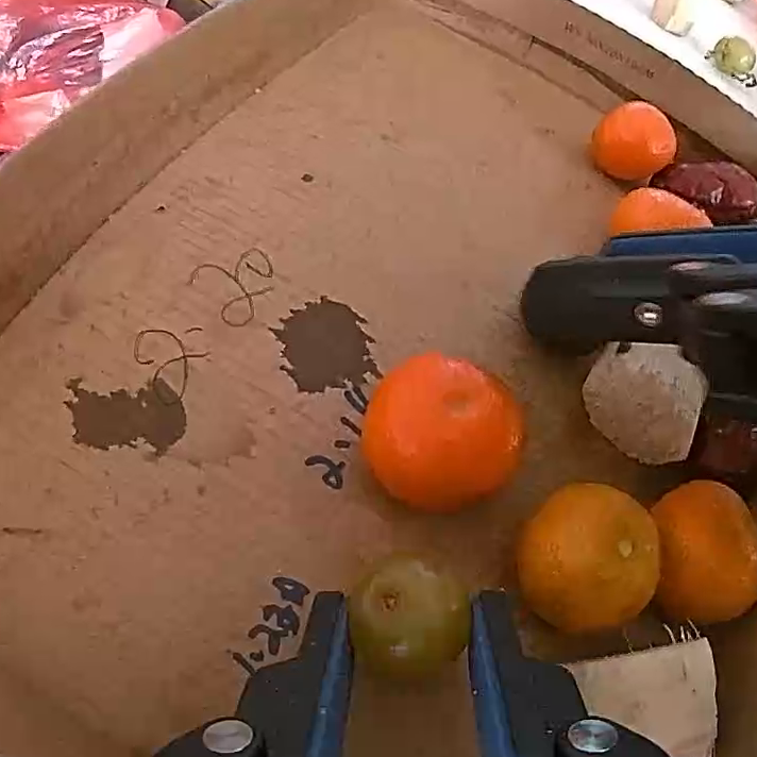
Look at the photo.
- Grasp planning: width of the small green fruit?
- approximately 2.1 centimeters
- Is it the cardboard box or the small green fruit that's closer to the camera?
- the small green fruit
